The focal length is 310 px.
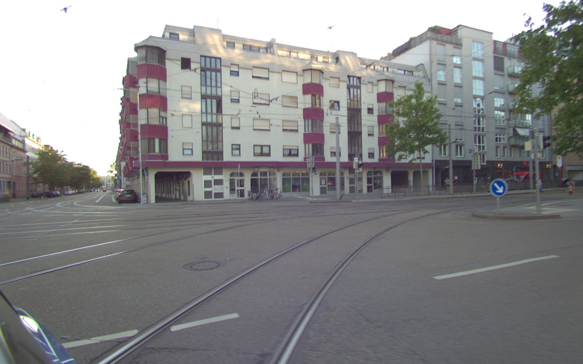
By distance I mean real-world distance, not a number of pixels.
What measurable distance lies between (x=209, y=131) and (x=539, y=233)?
3009 cm

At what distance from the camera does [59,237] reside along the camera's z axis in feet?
31.0

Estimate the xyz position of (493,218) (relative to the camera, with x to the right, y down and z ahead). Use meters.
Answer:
(7.10, 1.24, 10.93)

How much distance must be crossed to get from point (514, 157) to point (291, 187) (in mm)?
39808

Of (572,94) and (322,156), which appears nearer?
(572,94)

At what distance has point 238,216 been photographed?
14.0m

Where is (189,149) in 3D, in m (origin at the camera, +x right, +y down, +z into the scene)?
(-10.31, -3.24, 30.86)

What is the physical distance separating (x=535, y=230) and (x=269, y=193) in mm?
22865

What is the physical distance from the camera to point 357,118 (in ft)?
131

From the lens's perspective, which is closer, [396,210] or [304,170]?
[396,210]

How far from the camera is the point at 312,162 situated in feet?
104

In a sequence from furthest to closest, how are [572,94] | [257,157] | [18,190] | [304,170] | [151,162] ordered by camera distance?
[18,190] → [304,170] → [257,157] → [151,162] → [572,94]

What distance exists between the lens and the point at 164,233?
383 inches

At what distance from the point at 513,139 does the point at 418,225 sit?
5139cm

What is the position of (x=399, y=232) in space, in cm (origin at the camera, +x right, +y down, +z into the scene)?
(300, 136, 860)

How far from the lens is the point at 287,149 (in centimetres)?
3481

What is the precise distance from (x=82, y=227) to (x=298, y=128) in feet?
85.9

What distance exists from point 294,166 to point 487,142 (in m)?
33.0

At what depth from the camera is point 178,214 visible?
51.2 feet

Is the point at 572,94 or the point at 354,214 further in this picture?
the point at 572,94

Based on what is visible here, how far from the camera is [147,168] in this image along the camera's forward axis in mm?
28921

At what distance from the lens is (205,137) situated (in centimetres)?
3108

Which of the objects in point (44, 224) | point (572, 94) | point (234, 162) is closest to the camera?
point (44, 224)
